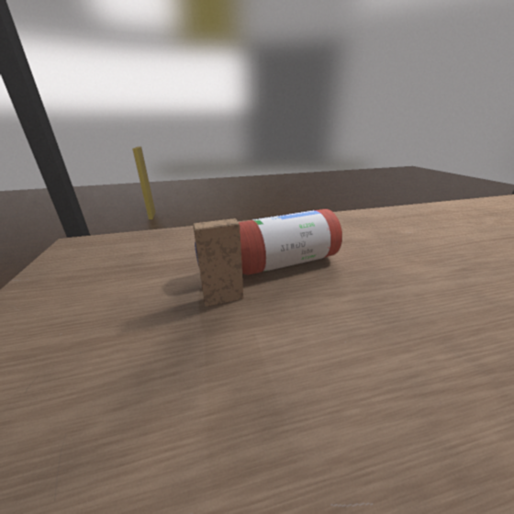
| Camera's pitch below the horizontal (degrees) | 28 |
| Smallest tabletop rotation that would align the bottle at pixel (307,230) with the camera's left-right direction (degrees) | 22 |
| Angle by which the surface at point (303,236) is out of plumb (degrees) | 29 |
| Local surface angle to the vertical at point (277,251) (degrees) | 9 |
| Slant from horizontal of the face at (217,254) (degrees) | 90 |
